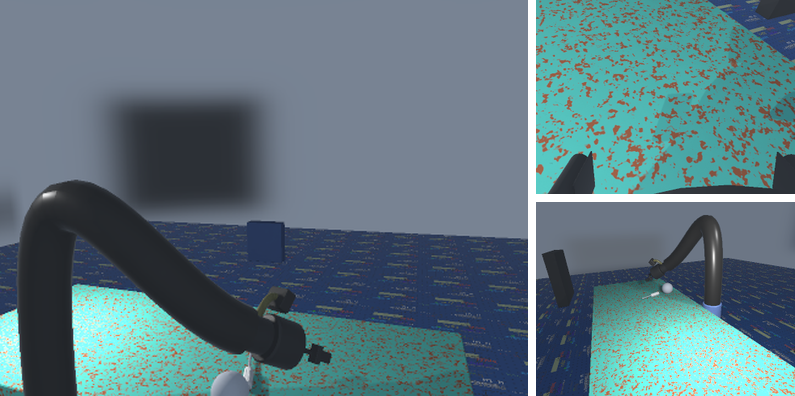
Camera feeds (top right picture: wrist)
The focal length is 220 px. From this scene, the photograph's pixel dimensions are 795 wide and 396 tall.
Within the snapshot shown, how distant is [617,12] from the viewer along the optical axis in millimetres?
325

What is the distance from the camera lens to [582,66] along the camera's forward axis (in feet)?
0.781

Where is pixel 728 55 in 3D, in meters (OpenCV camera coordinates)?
(0.088, -0.058, 0.301)

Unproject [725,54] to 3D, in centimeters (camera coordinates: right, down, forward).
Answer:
(8.4, -5.9, 30.1)

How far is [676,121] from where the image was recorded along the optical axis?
21.6cm

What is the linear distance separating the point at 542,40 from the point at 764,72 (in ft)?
0.946

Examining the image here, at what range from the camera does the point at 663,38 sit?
0.984 feet

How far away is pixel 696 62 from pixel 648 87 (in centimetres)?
8.1

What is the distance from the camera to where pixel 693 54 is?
11.40 inches

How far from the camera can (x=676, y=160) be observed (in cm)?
19.0

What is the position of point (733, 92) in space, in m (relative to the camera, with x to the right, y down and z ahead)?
(0.079, -0.006, 0.257)

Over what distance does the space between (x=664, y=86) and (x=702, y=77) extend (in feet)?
0.173

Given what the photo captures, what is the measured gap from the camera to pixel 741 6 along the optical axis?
197.5cm

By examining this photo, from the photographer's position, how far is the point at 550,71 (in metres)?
0.225

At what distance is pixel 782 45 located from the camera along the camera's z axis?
1648 mm
